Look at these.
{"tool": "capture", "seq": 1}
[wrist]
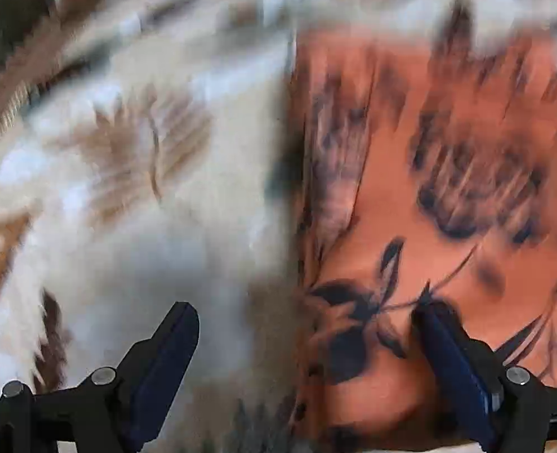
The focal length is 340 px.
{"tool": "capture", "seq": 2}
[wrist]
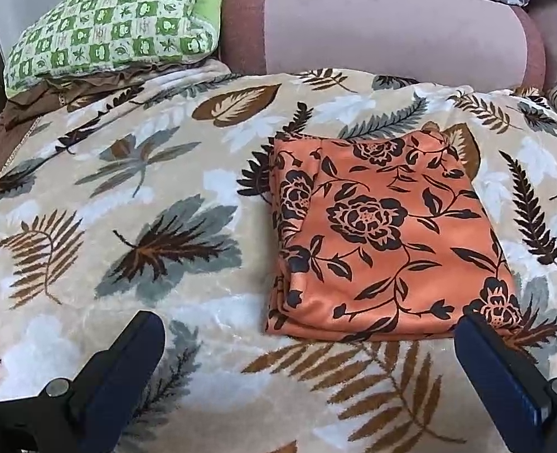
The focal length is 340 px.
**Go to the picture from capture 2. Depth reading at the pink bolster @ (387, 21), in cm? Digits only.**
61.0

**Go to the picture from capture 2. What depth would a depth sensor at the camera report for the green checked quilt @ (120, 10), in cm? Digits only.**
53.4

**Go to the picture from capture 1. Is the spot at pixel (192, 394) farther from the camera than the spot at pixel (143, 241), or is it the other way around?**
spot at pixel (143, 241)

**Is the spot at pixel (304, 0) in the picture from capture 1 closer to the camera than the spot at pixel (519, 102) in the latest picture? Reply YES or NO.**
YES.

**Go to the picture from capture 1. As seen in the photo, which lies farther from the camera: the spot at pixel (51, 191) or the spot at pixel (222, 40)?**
spot at pixel (222, 40)

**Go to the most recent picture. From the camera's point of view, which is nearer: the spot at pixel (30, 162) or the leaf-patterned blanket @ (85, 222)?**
leaf-patterned blanket @ (85, 222)

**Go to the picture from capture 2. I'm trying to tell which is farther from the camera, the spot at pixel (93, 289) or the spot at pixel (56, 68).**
spot at pixel (56, 68)

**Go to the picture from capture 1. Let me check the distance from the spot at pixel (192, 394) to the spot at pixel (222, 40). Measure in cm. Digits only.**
31.6

